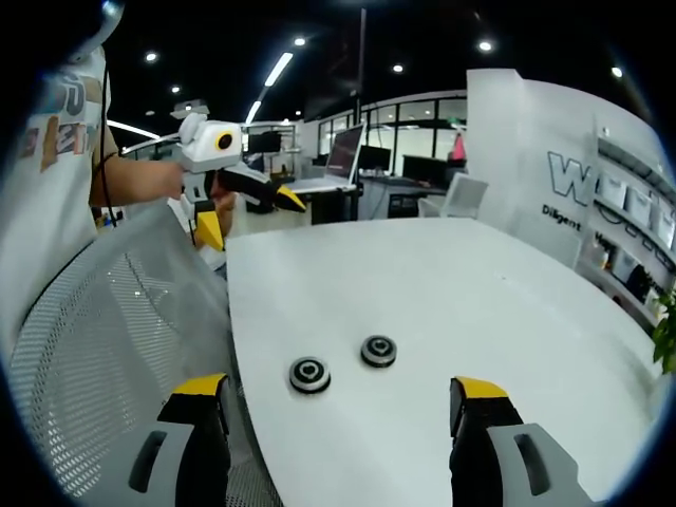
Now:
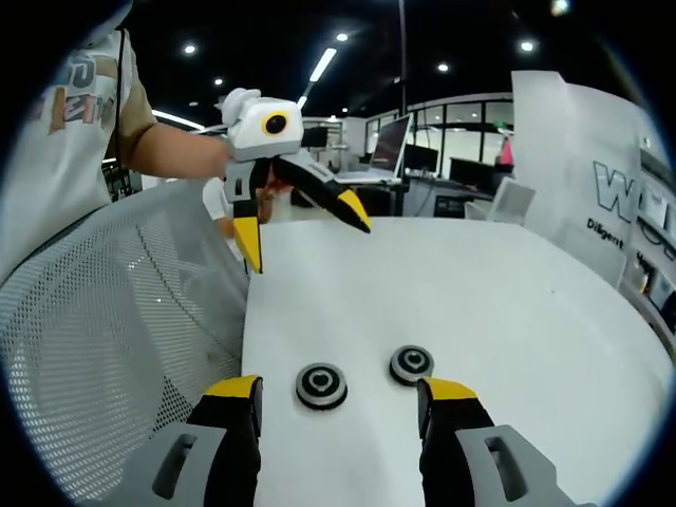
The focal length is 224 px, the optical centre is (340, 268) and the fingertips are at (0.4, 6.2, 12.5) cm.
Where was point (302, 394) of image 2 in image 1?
[295, 382]
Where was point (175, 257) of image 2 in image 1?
[162, 276]
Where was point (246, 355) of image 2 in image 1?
[238, 357]
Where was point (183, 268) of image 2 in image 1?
[169, 287]
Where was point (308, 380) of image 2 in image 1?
[299, 371]
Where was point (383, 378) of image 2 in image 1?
[357, 364]
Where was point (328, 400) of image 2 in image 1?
[316, 385]
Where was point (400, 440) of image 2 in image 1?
[378, 417]
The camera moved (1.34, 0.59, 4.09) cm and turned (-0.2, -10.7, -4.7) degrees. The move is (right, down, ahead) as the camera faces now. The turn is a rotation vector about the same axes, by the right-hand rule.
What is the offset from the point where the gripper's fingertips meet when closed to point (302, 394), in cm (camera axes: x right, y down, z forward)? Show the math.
Same point in image 1: (295, 382)
Lens distortion: too large to triangulate
Depth by eye ≈ 15.8 cm
Right of the camera ≈ -3.1 cm
Down from the camera ≈ 10.1 cm
From the fingertips = (right, down, depth) − fingertips = (-3.1, 10.1, 15.8) − (0.4, 6.2, 12.5) = (-3.5, 3.9, 3.3) cm
Between the fingers? no
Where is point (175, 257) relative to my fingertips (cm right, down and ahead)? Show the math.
Same point in image 1: (162, 276)
Lens distortion: too large to triangulate
Depth by eye ≈ 21.4 cm
Right of the camera ≈ -19.7 cm
Down from the camera ≈ -1.4 cm
From the fingertips = (right, down, depth) − fingertips = (-19.7, -1.4, 21.4) − (0.4, 6.2, 12.5) = (-20.1, -7.6, 8.9) cm
Between the fingers? no
